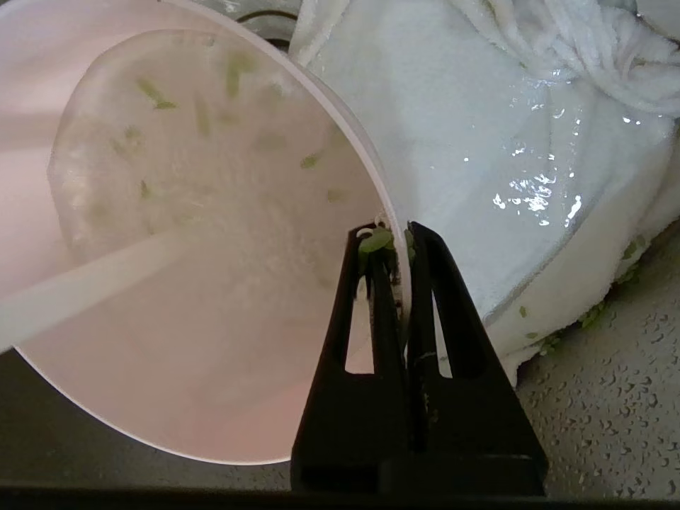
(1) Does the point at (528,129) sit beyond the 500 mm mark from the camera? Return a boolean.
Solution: False
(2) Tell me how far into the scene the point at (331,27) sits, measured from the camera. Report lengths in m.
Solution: 0.282 m
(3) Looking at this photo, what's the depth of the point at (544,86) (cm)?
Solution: 26.2 cm
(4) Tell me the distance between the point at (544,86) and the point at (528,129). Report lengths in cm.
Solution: 2.6 cm
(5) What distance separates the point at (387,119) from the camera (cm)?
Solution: 29.4 cm
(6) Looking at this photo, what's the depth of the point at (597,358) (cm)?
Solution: 28.6 cm
